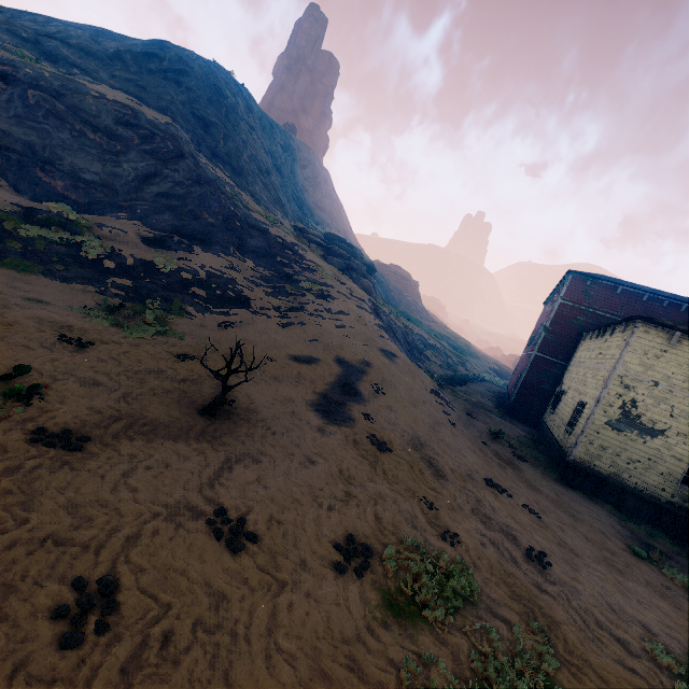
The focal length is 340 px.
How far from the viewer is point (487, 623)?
5051 millimetres

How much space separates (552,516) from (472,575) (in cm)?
592

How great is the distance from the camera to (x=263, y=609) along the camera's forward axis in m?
4.02

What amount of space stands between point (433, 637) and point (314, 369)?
992 cm

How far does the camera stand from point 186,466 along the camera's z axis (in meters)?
6.00

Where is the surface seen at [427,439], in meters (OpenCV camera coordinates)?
(2.88, 3.29, 11.91)

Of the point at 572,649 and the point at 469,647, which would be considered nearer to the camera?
the point at 469,647

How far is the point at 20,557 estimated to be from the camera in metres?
3.60

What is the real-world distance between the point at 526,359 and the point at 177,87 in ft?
131

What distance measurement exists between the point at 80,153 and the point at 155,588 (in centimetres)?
2475

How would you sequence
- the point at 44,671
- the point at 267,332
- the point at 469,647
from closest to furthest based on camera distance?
the point at 44,671
the point at 469,647
the point at 267,332

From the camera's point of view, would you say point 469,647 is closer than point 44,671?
No

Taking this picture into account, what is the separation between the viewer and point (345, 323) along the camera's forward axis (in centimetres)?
1923

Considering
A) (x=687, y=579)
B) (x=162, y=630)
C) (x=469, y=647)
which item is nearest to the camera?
(x=162, y=630)

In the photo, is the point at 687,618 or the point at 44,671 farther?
the point at 687,618

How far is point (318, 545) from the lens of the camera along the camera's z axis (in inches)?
212

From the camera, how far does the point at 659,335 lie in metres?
13.1

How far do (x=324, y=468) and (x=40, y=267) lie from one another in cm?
1356

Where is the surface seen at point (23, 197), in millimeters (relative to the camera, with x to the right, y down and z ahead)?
(-15639, -7152, 16766)

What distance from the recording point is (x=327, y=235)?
139 feet

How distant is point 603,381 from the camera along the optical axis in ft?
46.4

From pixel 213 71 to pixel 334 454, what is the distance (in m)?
47.0

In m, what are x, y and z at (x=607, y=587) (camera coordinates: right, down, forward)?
(5.80, 5.35, 7.59)
